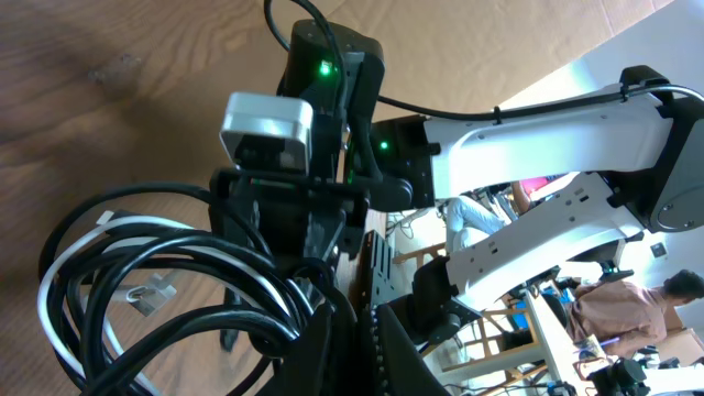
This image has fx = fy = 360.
Would you say the surface at (264, 276) lies more than 8 cm from where the camera is?
Answer: Yes.
How far is the surface at (479, 293) located from the surface at (506, 210), in cm? Reply in plain English.
Answer: Somewhere around 205 cm.
Tell me the distance from the viewpoint to the surface at (506, 210). [cm] Reply in plain English.
Answer: Around 229 cm.
What's the range from the camera to the surface at (235, 32), in cm? Reply in plain English.
Answer: 66 cm.
depth from camera for the surface at (194, 162)
[cm] Reply in plain English.
Answer: Its depth is about 42 cm.
camera to the surface at (559, 30) distance pls
[cm] Reply in plain English.
Answer: 79 cm, roughly.
Estimate depth: the surface at (479, 293). [cm] Reply in plain English.
Answer: That's 41 cm.
camera to the surface at (140, 76) distance pls
[cm] Reply in plain English.
Answer: That's 41 cm.
